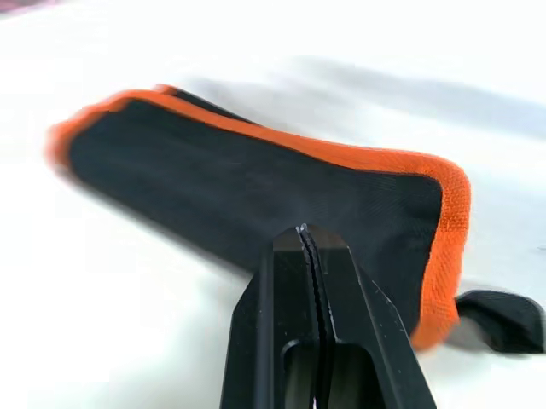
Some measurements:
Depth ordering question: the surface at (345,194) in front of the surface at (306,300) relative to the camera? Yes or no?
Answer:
no
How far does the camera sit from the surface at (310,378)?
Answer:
0.058 meters
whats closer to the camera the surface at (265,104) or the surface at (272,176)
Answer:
the surface at (272,176)
